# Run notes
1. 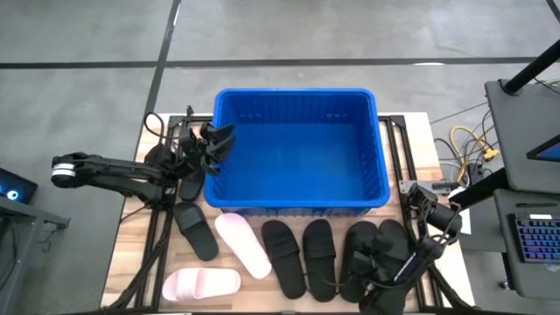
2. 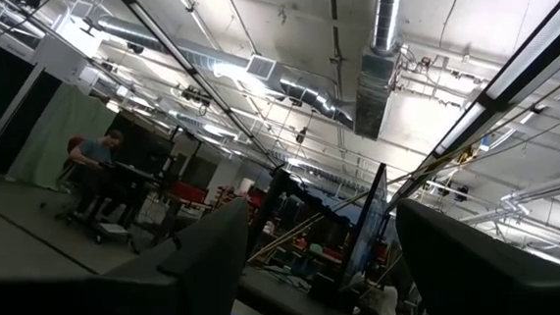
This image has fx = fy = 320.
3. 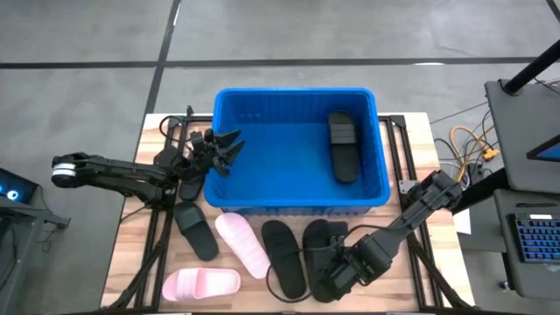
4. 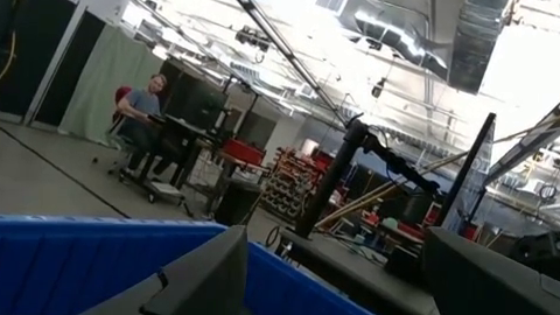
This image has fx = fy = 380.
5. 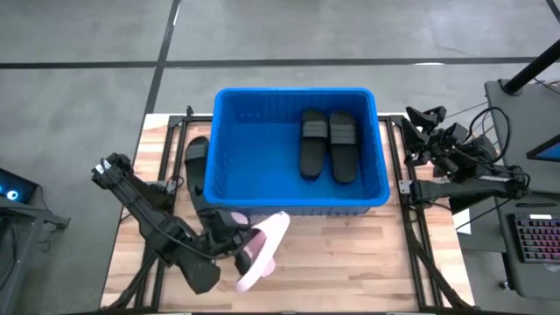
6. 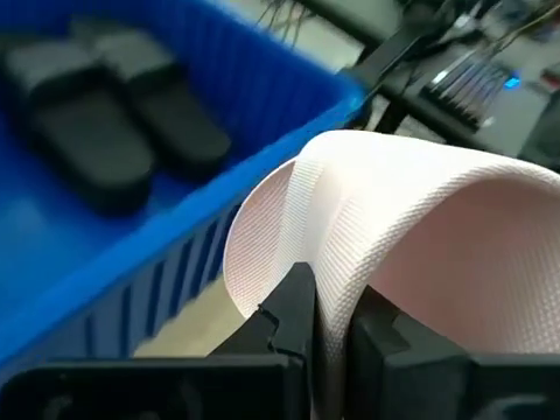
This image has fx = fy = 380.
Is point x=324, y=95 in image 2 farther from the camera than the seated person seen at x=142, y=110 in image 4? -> No
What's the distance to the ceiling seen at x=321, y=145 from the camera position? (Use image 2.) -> 4.69 m
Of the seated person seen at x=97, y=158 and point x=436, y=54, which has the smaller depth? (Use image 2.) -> Point x=436, y=54
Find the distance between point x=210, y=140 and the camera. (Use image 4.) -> 3.61 m
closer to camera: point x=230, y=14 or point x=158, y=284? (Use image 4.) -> Point x=158, y=284
